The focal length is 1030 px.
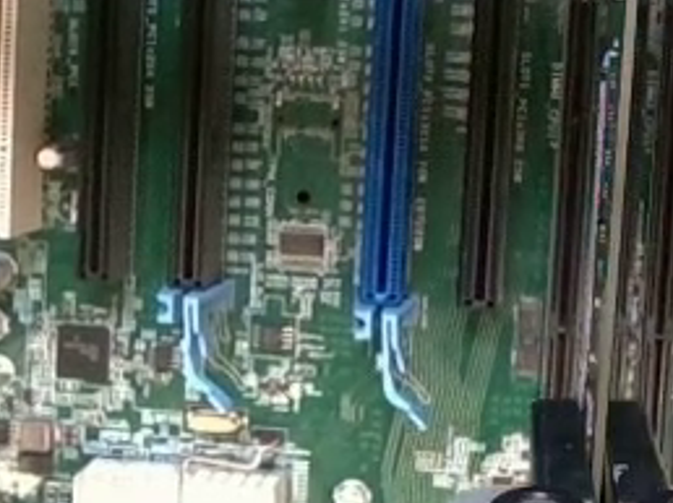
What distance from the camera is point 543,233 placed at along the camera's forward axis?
0.718 ft

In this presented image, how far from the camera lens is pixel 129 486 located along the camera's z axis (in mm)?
234

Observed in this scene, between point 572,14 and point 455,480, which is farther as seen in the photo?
point 455,480

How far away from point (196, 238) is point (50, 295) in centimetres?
4.0

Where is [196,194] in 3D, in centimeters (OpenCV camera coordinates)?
(-2.8, -1.2, 22.2)

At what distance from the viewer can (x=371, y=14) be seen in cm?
21.9

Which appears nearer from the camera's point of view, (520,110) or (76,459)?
(520,110)

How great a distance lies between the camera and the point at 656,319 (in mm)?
214

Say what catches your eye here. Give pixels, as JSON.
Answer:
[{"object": "ram", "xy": [624, 157]}]

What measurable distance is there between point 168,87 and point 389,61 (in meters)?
0.052

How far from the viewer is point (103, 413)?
0.245 metres

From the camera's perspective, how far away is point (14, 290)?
245 millimetres

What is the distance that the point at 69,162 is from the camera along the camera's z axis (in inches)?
9.04

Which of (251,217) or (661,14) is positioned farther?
(251,217)

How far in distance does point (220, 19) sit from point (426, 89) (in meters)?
0.046

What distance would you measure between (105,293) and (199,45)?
6.0cm

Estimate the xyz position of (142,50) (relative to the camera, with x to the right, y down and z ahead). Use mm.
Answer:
(-42, -44, 230)

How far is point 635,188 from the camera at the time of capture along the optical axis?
212 millimetres
